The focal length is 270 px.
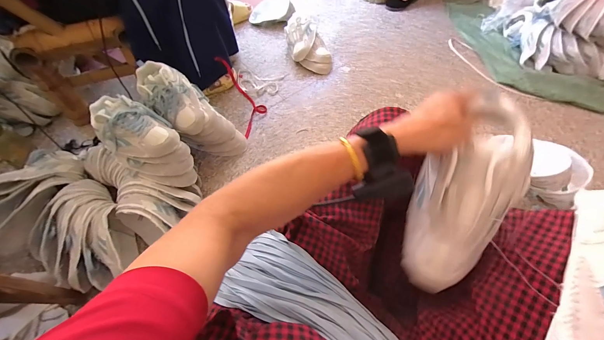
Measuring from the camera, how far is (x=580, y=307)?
0.597ft

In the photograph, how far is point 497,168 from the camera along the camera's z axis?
0.985 feet

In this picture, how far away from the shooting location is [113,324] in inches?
6.12

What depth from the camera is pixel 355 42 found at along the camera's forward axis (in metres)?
1.268

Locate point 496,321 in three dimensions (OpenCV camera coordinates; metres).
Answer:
(0.226, 0.175, 0.315)

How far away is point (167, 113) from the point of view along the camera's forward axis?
0.770 meters

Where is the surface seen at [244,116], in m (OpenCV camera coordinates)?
(-0.218, -0.202, 1.024)

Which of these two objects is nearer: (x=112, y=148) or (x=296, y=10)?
(x=112, y=148)

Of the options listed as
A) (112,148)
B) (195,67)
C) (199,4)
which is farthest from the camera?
(195,67)

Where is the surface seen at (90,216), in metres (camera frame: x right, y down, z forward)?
(-0.515, 0.112, 0.661)

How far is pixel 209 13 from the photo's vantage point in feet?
2.909

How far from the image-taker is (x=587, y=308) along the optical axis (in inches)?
7.11

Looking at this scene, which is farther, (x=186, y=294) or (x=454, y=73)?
(x=454, y=73)

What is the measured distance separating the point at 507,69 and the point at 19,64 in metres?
1.689

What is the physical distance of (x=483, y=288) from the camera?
0.344 m

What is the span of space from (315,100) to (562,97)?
3.104 feet

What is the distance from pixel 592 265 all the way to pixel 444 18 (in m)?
1.505

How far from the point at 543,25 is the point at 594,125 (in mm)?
429

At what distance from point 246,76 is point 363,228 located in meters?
0.947

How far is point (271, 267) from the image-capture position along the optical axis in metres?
0.354

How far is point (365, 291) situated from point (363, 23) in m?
1.300

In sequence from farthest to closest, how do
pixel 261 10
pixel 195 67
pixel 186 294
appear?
pixel 261 10, pixel 195 67, pixel 186 294

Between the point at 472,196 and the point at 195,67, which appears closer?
the point at 472,196
